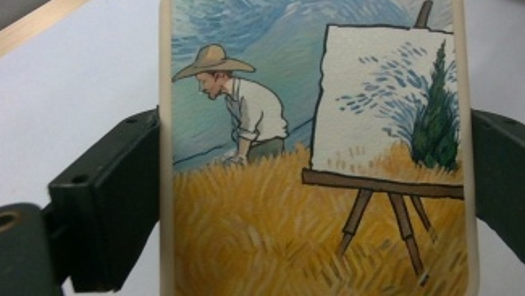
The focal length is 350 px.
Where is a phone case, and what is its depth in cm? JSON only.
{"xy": [317, 196], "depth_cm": 7.7}
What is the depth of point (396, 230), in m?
0.08
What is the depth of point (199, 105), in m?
0.08
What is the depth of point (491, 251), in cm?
15.7
